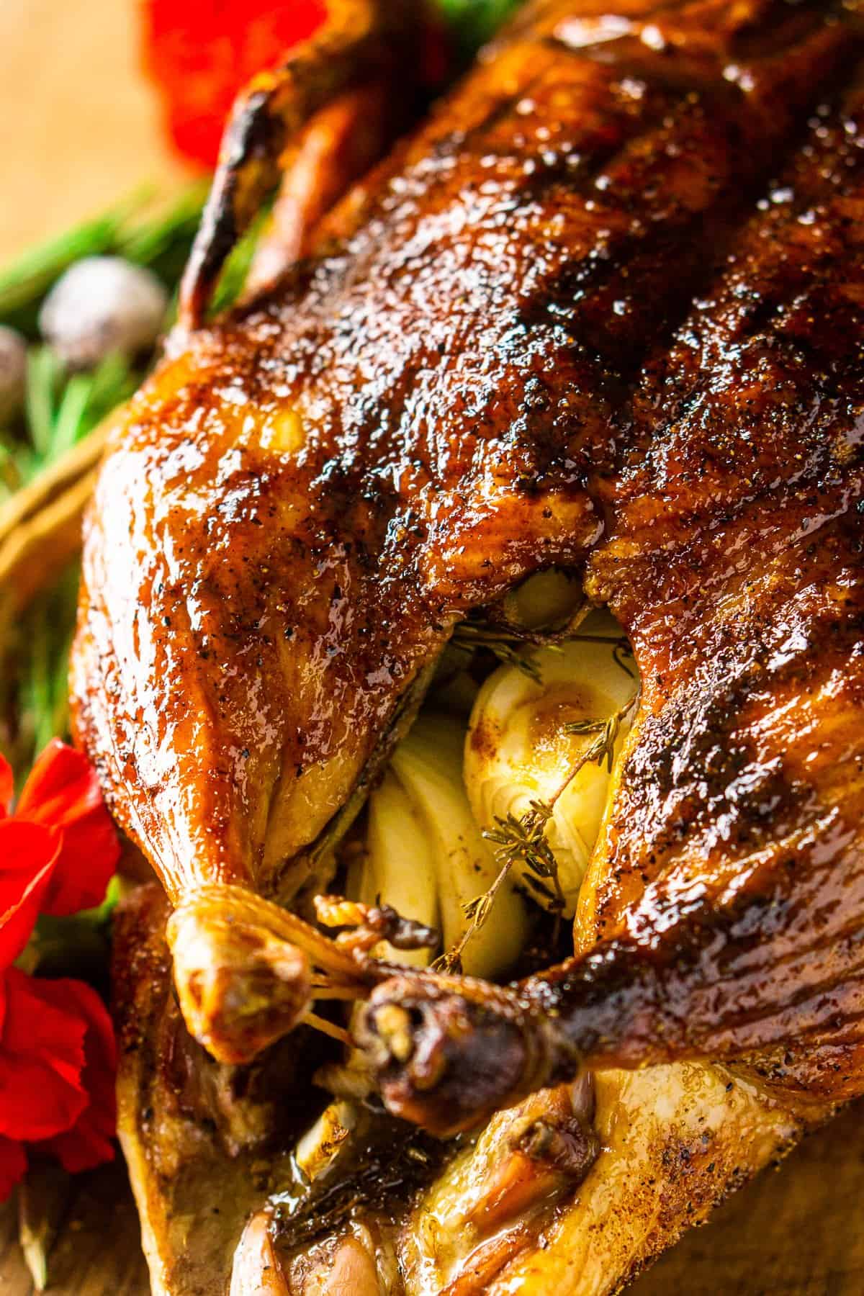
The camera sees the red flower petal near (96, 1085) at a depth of 38 centimeters.
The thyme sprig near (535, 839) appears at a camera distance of 35 centimeters.
